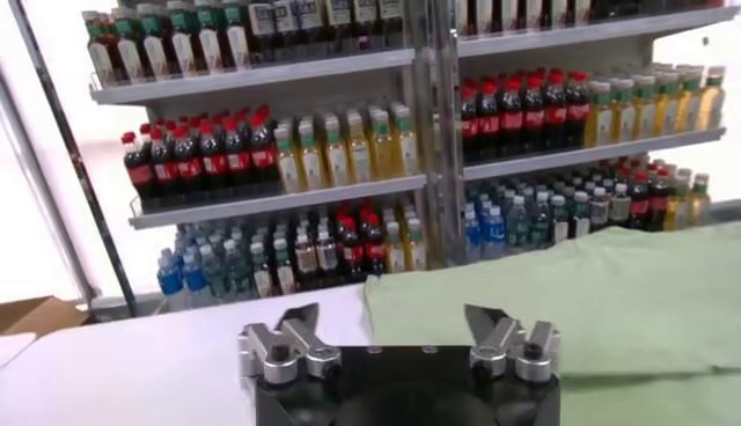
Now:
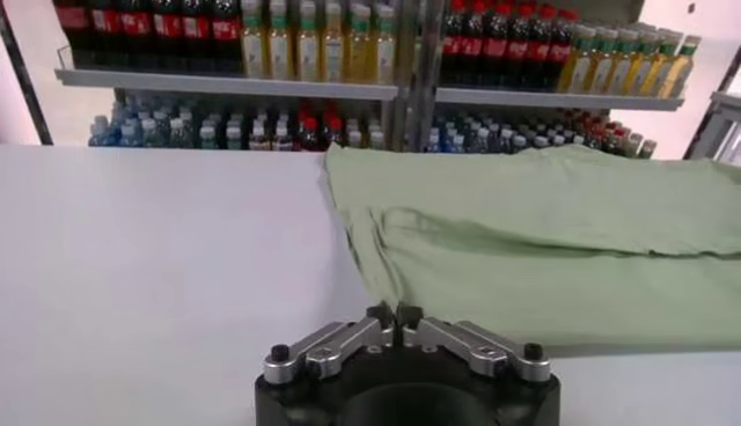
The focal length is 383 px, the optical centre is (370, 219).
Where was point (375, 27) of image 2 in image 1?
[395, 126]
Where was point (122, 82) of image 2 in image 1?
[181, 219]
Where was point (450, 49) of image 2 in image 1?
[469, 131]
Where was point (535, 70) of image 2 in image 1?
[557, 132]
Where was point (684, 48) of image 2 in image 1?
[710, 79]
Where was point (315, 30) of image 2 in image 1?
[341, 141]
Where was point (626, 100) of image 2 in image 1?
[662, 140]
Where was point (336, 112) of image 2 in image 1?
[371, 206]
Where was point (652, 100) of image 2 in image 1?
[690, 134]
